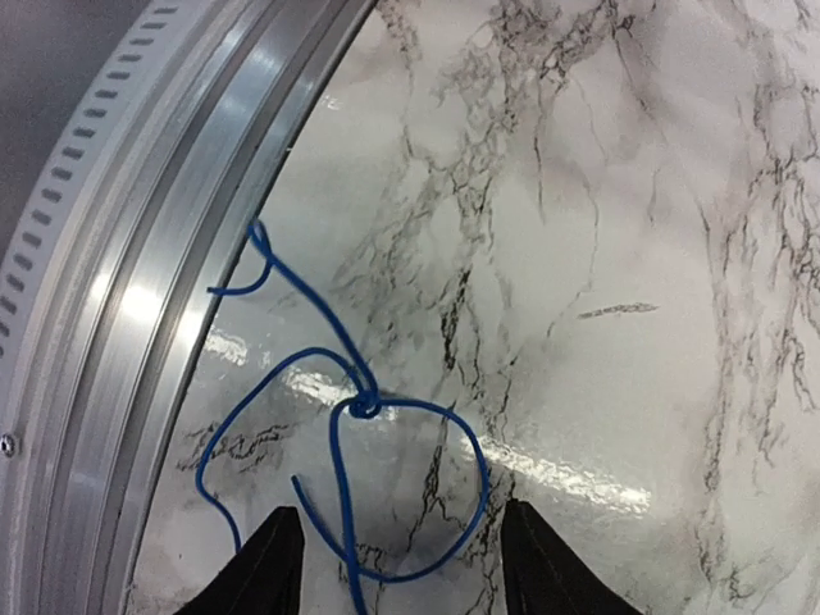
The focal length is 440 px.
Operator: How far above or below the gripper's pointing line does the aluminium rail near (128, 255) sit in the in-hand camera?
[a] 1.6 inches down
[b] 1.6 inches up
Robot: [b]
Operator: Tell me whether the jaws would still fall short of the aluminium rail near (128, 255) once pushed 2 inches along their axis.
[a] Yes
[b] No
Robot: [a]
Operator: State the lateral offset of the aluminium rail near (128, 255) with respect to the gripper tips.
[a] 4.0 inches left
[b] 4.0 inches right
Robot: [a]
